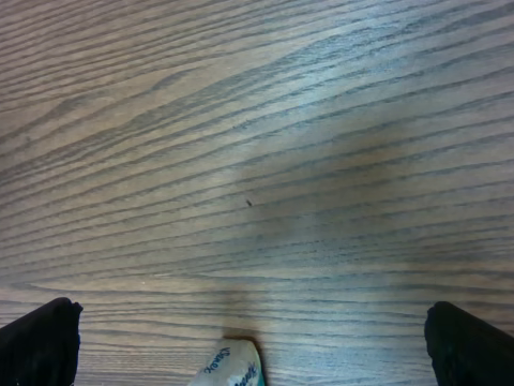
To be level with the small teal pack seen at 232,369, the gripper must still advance 0.062 m.
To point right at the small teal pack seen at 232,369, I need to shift 0.016 m left and 0.098 m down.
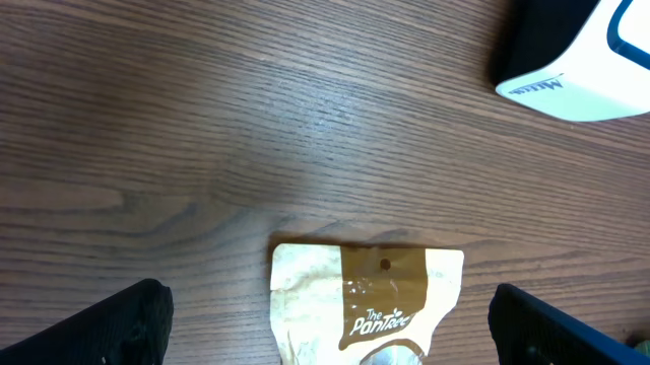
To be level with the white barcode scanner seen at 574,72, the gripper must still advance 0.115 m.
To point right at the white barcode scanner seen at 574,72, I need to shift 0.135 m right and 0.048 m up.
